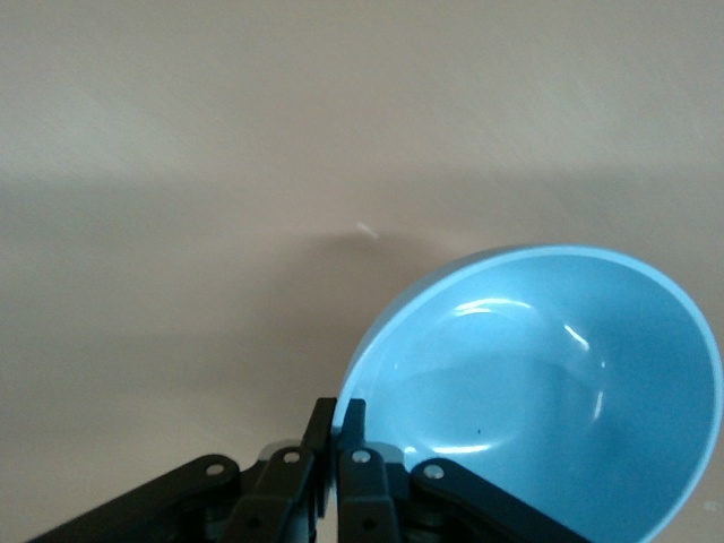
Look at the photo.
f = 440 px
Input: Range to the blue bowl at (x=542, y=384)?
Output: The blue bowl at (x=542, y=384) sits about 17.1 cm away.
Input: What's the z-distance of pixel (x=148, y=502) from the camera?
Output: Somewhere near 10.1 cm.
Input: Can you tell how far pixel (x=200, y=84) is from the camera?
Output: Roughly 20.3 cm from the viewpoint.
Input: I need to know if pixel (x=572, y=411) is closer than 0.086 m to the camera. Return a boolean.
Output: False
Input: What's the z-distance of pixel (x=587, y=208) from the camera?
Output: It's 22.8 cm away.
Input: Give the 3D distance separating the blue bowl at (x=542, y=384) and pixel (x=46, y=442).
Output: They're about 26.0 cm apart.
